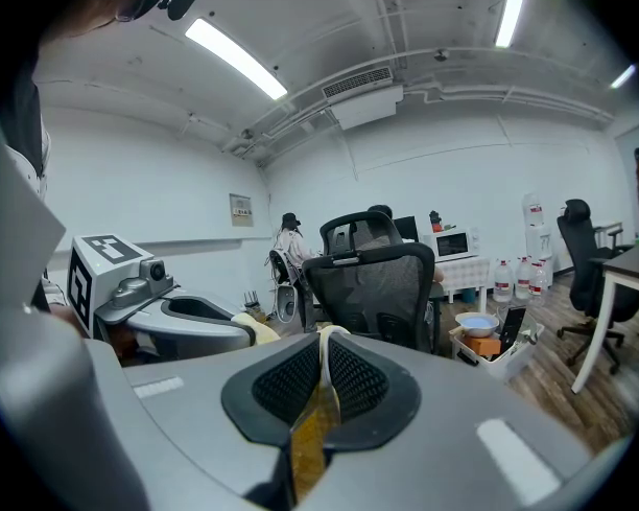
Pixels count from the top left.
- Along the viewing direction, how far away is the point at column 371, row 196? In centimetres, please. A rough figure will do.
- ~227 cm
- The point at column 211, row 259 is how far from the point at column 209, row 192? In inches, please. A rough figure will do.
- ~40 in
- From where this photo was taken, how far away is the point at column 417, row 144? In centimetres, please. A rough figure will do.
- ~185 cm
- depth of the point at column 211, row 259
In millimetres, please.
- ~2067 mm
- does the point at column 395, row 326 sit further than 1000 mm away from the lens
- no
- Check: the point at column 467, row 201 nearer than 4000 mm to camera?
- yes
